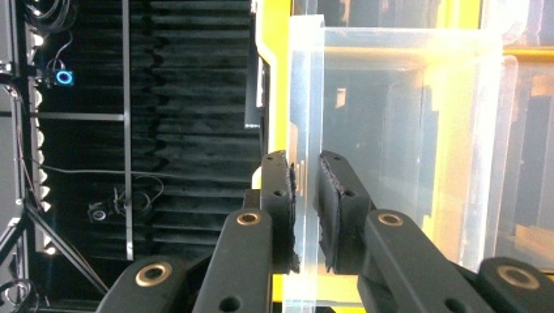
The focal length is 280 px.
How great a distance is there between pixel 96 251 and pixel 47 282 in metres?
0.830

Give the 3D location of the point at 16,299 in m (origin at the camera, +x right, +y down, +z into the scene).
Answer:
(-1.078, 0.591, 1.170)

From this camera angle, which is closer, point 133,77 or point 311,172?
point 311,172

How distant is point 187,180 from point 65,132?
3.036 ft

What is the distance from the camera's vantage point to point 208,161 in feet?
6.661

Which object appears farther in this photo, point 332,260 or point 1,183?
point 1,183

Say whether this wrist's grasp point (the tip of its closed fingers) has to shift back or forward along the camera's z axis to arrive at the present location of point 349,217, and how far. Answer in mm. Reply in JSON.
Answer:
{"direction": "back", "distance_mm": 36}

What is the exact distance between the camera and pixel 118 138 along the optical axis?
2.015 meters

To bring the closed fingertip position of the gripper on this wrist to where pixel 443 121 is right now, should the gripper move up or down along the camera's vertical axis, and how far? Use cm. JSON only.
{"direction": "up", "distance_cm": 2.4}

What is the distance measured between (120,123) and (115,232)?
0.799 meters

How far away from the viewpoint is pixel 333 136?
162 mm

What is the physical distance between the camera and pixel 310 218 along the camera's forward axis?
0.093m

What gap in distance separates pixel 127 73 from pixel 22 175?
1013 mm

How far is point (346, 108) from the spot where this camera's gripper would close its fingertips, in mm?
62

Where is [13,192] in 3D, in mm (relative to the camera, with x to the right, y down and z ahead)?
(-1119, 152, 1197)

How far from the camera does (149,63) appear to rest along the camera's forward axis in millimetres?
1952

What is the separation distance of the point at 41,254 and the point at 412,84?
1.660 m

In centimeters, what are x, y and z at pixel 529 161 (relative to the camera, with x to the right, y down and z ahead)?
(13.6, 0.2, 15.1)

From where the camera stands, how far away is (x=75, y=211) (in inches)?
80.27

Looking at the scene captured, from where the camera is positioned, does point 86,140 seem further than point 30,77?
Yes

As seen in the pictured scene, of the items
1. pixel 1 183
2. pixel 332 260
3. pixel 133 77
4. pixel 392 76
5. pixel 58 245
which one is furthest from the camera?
pixel 133 77

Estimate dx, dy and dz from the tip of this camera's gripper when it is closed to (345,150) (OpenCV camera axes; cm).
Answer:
(3.0, -1.1, 5.0)

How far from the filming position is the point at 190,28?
1.961 meters

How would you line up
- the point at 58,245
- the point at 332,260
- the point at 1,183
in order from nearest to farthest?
1. the point at 332,260
2. the point at 58,245
3. the point at 1,183

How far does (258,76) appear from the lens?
5.308 ft

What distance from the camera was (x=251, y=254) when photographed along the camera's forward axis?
6.0cm

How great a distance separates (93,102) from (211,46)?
90.6cm
